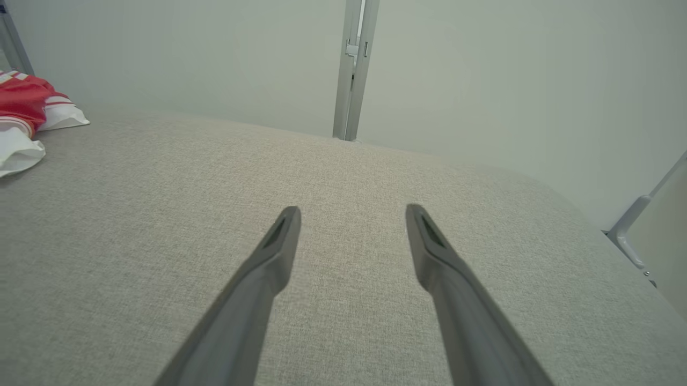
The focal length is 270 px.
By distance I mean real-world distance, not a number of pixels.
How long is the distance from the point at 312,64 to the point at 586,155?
2.752 ft

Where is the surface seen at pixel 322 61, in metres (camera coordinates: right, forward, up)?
(-0.054, 0.702, 0.348)

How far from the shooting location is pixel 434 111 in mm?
746

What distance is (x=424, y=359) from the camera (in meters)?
0.183

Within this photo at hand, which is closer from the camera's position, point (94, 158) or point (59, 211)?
point (59, 211)

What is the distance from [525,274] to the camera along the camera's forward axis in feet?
0.843

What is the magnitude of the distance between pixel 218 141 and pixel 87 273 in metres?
0.238

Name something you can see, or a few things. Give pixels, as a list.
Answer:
- garment (21, 108)

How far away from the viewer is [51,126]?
1.174ft

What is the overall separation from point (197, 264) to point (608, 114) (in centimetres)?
101.5

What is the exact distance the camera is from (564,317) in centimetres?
22.4

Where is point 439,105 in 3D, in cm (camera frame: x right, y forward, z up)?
(26.9, 73.5, 24.3)

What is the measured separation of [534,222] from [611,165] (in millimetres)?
719

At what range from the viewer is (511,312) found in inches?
8.68

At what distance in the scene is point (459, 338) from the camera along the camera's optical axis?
0.204 ft

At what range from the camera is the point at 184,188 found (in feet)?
0.933

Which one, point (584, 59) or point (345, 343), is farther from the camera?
point (584, 59)

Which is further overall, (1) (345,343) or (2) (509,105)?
(2) (509,105)
